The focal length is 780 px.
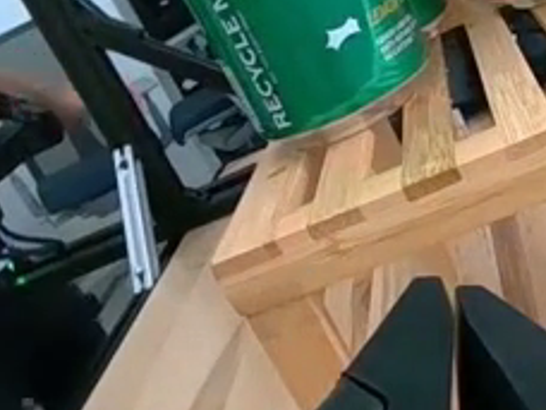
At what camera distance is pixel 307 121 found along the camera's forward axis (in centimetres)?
24.7

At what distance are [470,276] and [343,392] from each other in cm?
42.2

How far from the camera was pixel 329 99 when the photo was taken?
0.242 m

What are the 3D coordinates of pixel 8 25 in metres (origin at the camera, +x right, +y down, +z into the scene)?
(-1.043, -0.727, 3.291)

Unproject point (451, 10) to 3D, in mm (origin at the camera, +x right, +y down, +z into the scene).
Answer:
(78, -84, 326)

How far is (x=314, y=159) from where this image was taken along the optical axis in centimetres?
25.6

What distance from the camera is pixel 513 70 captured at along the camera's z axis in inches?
9.00

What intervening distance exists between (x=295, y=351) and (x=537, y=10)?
6.18 inches

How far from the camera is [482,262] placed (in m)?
0.484

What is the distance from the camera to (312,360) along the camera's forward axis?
0.223 metres

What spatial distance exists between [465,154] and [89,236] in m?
0.801

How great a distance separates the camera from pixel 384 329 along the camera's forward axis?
0.286 ft

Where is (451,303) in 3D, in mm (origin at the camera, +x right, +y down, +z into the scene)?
(22, 12, 94)

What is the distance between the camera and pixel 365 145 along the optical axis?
24.0 centimetres

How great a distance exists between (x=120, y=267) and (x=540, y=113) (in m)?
0.730

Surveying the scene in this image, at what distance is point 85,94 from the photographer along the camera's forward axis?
31.84 inches
